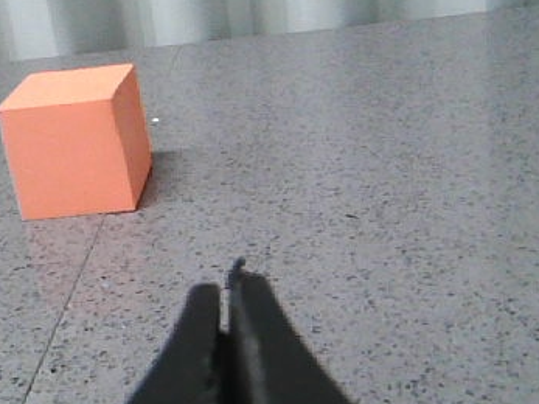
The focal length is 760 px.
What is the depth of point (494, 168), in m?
0.388
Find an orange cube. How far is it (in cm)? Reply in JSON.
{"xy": [76, 143], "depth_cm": 38.3}
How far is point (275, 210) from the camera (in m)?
0.375
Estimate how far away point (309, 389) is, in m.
0.082
